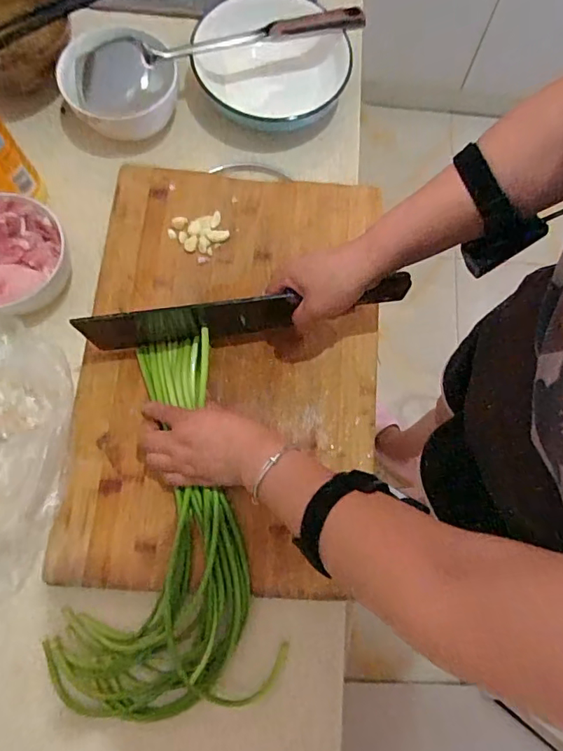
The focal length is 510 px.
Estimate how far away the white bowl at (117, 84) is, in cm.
60.5
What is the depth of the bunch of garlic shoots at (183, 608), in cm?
50.3
